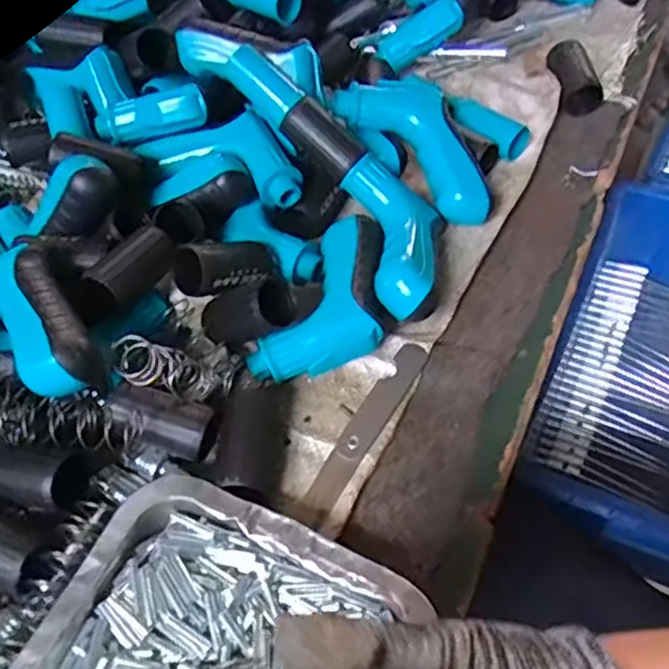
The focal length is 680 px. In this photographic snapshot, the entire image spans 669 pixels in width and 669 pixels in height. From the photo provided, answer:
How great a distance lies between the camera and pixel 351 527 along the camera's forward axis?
391 millimetres

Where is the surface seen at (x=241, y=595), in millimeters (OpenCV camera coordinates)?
(-49, 137, 357)

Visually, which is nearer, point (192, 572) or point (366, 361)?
point (192, 572)

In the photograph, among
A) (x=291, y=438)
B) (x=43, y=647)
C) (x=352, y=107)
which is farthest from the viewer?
(x=352, y=107)

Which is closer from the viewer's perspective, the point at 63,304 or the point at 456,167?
the point at 63,304

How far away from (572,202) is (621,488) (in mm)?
340

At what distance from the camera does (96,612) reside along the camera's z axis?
0.353m

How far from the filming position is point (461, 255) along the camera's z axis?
522 millimetres

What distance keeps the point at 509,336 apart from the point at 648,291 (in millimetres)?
497

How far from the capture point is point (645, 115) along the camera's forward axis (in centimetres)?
187.6

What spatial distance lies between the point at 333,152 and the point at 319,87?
0.086 m

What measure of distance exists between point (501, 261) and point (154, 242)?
25.7 centimetres

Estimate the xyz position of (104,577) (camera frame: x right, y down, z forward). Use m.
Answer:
(-0.120, 0.128, 0.356)

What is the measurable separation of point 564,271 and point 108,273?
1.059 ft

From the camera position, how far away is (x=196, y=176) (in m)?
0.524

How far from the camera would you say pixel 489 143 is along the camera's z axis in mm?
568

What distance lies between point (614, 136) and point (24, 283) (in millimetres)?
505

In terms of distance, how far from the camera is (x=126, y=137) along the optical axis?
558 millimetres

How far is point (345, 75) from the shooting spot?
27.23 inches

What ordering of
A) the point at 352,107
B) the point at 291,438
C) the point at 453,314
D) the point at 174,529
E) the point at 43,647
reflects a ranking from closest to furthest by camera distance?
the point at 43,647, the point at 174,529, the point at 291,438, the point at 453,314, the point at 352,107

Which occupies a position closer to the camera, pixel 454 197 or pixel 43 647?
pixel 43 647

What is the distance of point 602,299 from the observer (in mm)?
883

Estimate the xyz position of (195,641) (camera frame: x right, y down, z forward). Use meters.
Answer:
(-0.071, 0.155, 0.343)
